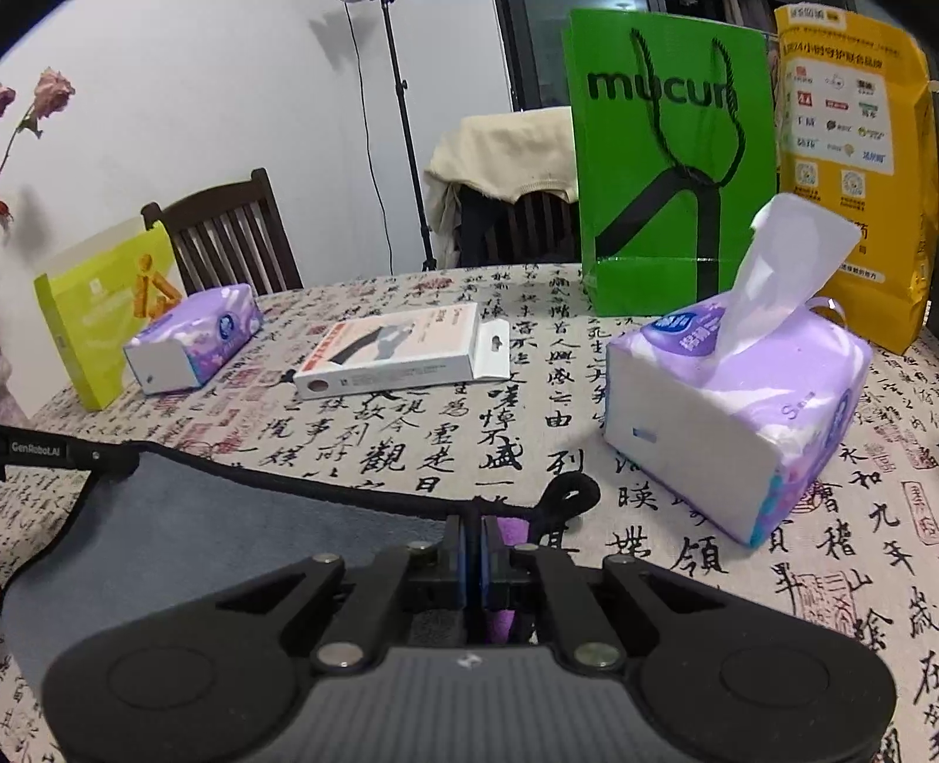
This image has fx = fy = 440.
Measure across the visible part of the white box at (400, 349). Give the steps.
True span ≈ 15.4 cm
Edge pixels: (307, 359), (508, 338)
Span in pixels = √((508 - 307)² + (359 - 338)²) = 202 px
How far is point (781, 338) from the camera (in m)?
0.15
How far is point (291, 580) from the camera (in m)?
0.08
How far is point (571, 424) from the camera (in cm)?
24.0
